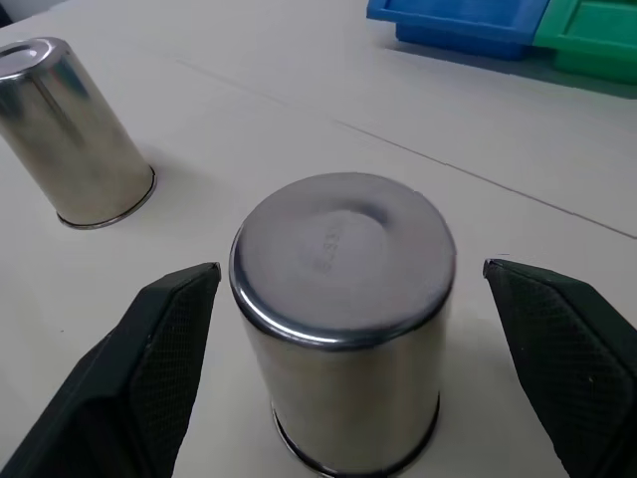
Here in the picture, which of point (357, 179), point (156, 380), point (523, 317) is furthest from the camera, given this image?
point (357, 179)

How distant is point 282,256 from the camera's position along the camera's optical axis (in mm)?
92

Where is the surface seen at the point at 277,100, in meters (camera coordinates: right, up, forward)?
(-0.028, 0.107, 0.303)

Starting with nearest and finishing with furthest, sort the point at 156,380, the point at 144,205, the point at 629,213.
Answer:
1. the point at 156,380
2. the point at 629,213
3. the point at 144,205

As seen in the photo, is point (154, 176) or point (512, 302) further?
point (154, 176)

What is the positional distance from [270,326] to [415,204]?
48mm

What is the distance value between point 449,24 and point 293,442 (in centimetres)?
29.4

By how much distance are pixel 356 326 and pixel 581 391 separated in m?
0.04

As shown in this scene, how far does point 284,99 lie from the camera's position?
303 millimetres

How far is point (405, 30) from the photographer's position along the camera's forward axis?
0.33m

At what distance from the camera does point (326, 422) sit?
0.10 metres

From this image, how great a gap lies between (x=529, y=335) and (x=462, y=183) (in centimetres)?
14.9

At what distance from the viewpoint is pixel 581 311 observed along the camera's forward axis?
0.07 m

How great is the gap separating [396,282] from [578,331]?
3.4 cm

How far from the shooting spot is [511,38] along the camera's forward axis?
0.27 meters

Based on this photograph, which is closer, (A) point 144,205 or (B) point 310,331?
(B) point 310,331

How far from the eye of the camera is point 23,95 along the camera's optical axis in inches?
6.96

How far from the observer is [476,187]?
21.3 centimetres

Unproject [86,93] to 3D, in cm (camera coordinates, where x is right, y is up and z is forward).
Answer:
(-11.6, 7.4, 19.8)

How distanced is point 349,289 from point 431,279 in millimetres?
18

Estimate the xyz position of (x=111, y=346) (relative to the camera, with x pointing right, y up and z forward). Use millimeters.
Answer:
(-33, -17, 63)

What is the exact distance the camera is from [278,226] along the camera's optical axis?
9.9 centimetres

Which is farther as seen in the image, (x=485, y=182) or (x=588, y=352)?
(x=485, y=182)
